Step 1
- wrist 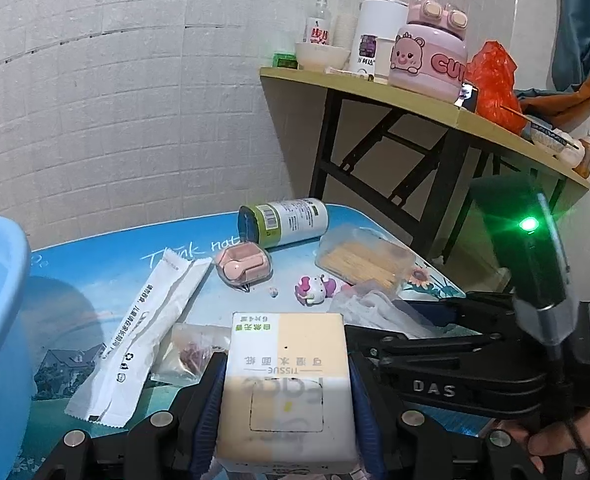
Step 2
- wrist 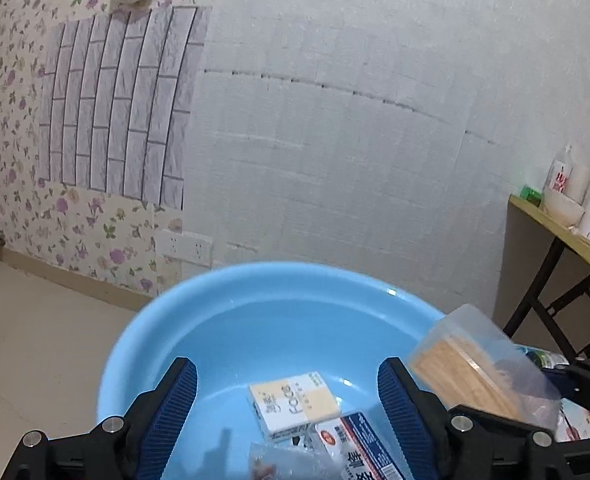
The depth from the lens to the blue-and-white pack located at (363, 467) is 0.159 m.
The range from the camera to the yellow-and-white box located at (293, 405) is 0.205 m.
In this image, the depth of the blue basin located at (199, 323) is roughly 0.201 m.
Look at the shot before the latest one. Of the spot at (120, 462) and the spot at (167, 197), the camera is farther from the spot at (167, 197).
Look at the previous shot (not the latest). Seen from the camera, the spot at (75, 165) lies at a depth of 0.603 m.
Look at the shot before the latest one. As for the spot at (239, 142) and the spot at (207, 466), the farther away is the spot at (239, 142).
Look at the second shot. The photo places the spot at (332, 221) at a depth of 0.813 m.
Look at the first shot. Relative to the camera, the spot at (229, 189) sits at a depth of 0.855 m.
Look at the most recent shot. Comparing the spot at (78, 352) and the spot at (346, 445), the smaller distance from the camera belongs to the spot at (346, 445).
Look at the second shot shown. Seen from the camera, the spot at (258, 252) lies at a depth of 0.877 m.
